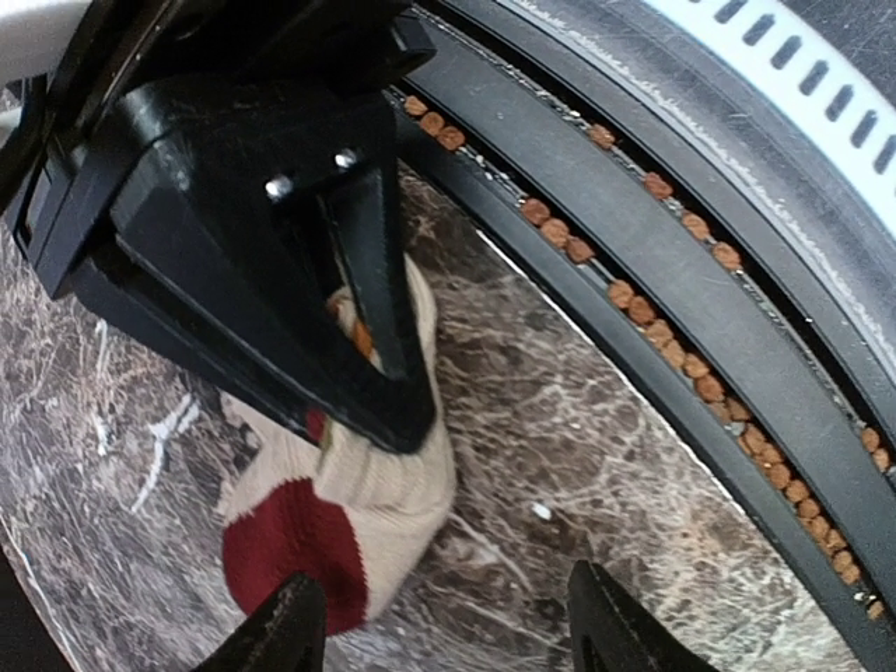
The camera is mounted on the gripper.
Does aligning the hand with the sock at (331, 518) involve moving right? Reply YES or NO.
NO
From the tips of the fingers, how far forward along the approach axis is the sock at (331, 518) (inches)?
0.9 inches
